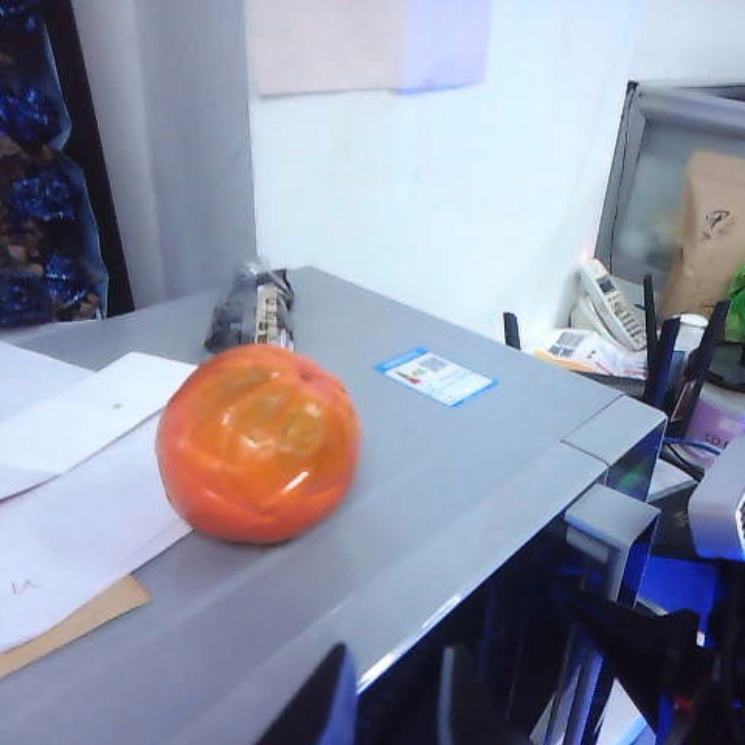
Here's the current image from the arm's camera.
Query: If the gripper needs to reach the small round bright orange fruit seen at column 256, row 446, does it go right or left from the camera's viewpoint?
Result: left
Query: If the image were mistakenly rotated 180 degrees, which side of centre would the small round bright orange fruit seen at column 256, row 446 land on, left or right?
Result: right
